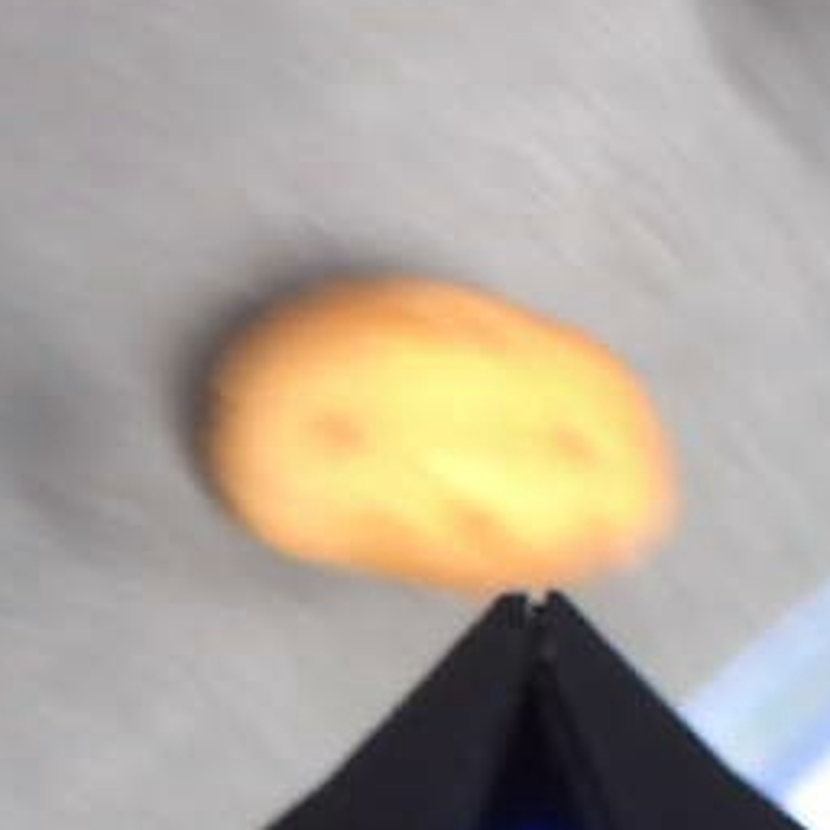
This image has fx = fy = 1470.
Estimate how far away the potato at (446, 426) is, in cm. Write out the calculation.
True size ≈ 6.2 cm
Opposite edges: (415, 579), (475, 290)
Size in pixels = sqrt((475 - 415)^2 + (579 - 290)^2) = 295 px
Distance from the camera = focal length * true size / size in pixels = 1470 * 6.2 / 295 = 30.9 cm
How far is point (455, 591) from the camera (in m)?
0.33
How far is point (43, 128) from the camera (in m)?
0.32
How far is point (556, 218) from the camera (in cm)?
36.6
